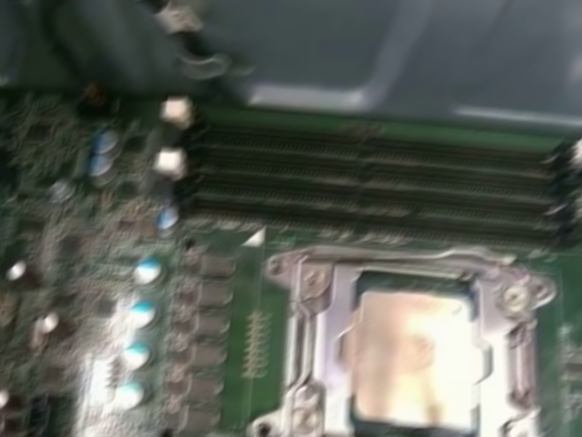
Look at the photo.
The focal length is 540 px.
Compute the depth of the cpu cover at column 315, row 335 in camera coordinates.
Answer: 17.7 centimeters
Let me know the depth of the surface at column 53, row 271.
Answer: 18.2 centimeters
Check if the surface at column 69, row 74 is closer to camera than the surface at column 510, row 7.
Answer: No
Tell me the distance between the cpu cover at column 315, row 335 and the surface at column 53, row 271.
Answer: 9.5 centimeters
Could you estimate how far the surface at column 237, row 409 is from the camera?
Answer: 17.2 centimeters
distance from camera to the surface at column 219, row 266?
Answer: 18.5 centimeters
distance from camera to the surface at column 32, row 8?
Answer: 16.1 centimeters
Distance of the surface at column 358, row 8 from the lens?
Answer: 16.6 centimeters
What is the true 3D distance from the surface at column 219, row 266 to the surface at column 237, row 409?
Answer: 4.9 centimeters
